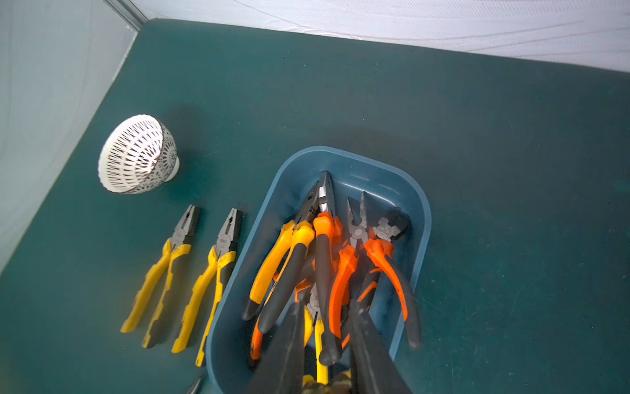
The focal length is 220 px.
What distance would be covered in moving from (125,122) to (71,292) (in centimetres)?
26.8

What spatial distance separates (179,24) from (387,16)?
456 millimetres

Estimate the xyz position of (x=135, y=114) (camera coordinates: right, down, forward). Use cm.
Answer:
(-37.1, -14.3, 43.8)

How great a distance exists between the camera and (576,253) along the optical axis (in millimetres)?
224

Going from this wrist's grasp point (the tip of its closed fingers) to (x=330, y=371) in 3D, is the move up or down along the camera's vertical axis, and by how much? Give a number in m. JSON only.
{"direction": "down", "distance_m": 0.105}

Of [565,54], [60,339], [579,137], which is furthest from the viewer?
[60,339]

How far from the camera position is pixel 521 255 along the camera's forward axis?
0.766 feet

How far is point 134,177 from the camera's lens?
33.5cm

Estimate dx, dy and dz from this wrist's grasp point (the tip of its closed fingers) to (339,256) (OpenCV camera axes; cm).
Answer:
(1.7, 0.8, 12.0)

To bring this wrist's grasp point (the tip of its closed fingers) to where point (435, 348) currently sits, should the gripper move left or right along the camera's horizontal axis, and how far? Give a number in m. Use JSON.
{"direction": "right", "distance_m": 0.117}

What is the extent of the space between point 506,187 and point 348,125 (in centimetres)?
20.5

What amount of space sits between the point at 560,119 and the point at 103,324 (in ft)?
2.18

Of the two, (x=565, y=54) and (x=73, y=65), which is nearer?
(x=565, y=54)

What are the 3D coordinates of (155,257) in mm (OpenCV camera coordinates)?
(-255, 93, 336)

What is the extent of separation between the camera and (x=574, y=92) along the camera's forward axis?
26.8cm

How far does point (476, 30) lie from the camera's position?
0.986 ft

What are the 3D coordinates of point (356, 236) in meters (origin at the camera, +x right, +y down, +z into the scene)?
(0.034, 0.040, 0.214)

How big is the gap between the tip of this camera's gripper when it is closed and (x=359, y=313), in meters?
0.02

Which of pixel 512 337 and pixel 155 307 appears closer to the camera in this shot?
pixel 512 337

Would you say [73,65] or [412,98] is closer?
[412,98]

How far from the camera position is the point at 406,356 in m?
0.23

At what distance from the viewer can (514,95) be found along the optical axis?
283 millimetres

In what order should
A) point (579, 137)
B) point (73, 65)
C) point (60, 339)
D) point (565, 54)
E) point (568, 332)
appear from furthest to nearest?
point (73, 65) → point (60, 339) → point (565, 54) → point (579, 137) → point (568, 332)

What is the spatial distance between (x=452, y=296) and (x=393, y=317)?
3.36 inches

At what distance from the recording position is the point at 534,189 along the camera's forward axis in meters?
0.25

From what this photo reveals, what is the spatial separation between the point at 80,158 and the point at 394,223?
1.981 feet

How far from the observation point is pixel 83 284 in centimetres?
35.3
